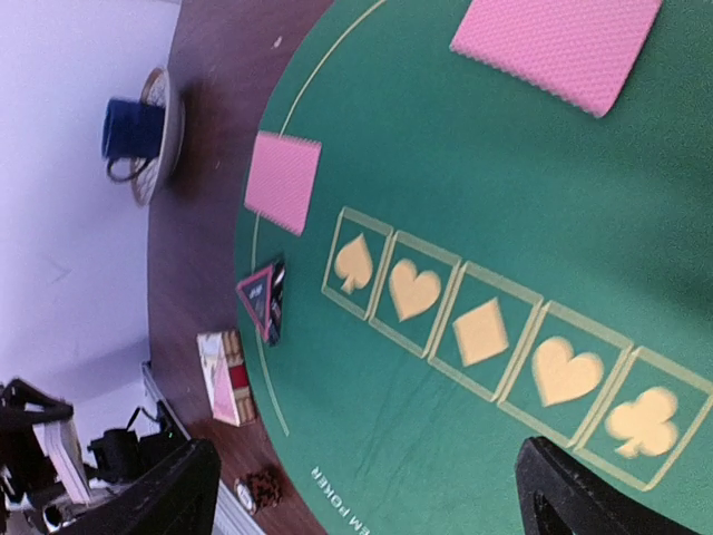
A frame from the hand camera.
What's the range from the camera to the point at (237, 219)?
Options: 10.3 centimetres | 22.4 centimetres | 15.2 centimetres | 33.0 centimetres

33.0 centimetres

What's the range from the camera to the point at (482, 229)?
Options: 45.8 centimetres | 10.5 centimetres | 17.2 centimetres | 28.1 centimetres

17.2 centimetres

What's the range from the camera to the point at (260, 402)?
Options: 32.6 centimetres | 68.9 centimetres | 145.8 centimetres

32.6 centimetres

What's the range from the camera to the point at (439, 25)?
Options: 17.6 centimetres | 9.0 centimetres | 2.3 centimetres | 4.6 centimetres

17.6 centimetres

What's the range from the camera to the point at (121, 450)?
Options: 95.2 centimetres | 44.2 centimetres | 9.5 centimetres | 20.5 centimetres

44.2 centimetres

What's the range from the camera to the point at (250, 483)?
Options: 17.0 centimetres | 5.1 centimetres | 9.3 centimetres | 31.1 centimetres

31.1 centimetres

